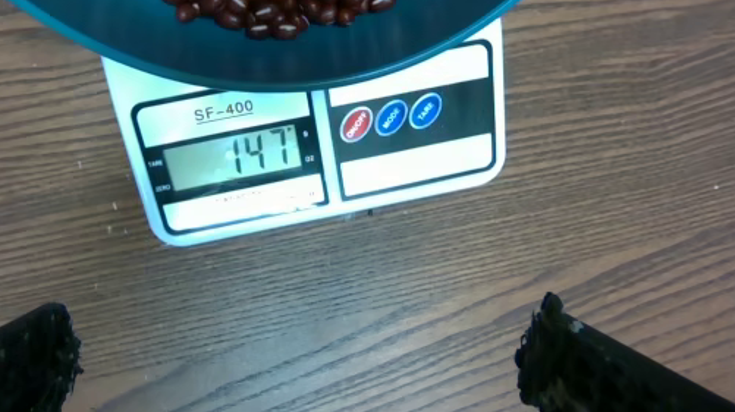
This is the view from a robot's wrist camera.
### What's the display at (x=257, y=153)'s width? Tell me briefly.
Probably around 1.7 cm.

### Roughly how long would you say the display at (x=257, y=153) is? Answer in a sentence.
My estimate is 5.2 cm.

